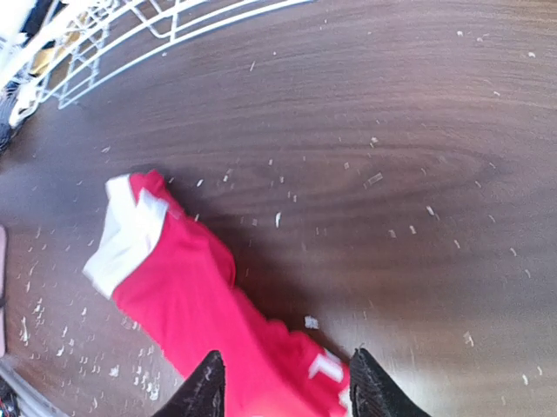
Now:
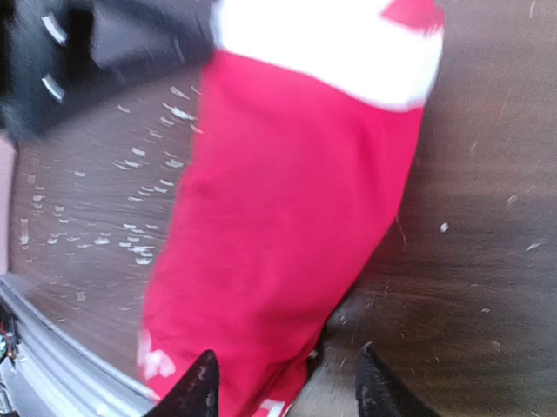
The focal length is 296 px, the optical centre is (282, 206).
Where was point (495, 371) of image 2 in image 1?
out of view
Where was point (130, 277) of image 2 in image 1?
[144, 403]
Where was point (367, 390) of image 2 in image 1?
on the gripper
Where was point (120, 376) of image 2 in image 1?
out of view
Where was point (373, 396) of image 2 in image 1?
on the gripper
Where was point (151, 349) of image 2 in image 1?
out of view
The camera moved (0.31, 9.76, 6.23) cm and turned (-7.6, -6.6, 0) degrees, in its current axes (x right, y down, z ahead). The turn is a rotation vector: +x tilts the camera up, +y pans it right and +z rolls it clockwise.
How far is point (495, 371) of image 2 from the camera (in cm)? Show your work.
In image 1: out of view, so can't triangulate
Estimated depth ≈ 8.7 cm
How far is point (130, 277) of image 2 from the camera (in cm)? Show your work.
In image 1: (144, 403)
Lens distortion: too large to triangulate
Estimated depth ≈ 17.0 cm
